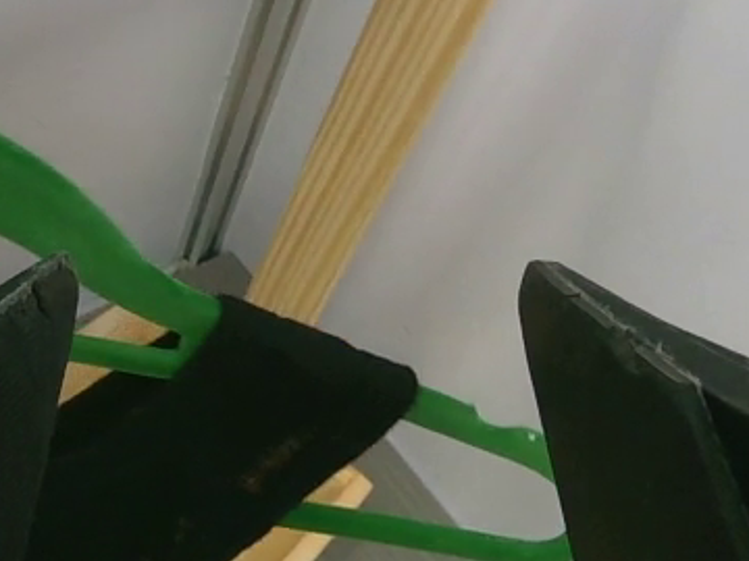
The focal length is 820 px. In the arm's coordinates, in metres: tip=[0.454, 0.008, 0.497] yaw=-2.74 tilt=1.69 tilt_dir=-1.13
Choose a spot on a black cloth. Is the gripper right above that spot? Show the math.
Black cloth: at (171, 474)
Going straight down, the gripper lands at: (200, 495)
Gap right in the image ~ -0.007 m
Gap up in the image ~ 0.003 m
Image right, in the arm's axes = (cos(yaw), sin(yaw)) = (cos(-2.74), sin(-2.74)) = (-0.920, -0.391)
Image up, in the arm's axes = (-sin(yaw), cos(yaw)) = (0.391, -0.920)
Move = gap right * image right + gap up * image up = -0.007 * (-0.920, -0.391) + 0.003 * (0.391, -0.920) = (0.008, 0.000) m
Goal = tip + move = (0.454, 0.008) + (0.008, 0.000) = (0.462, 0.008) m
Distance to move = sqrt(0.008**2 + 0.000**2) = 0.008 m
Lined up (within 0.02 m)? 0.008 < 0.02, so yes
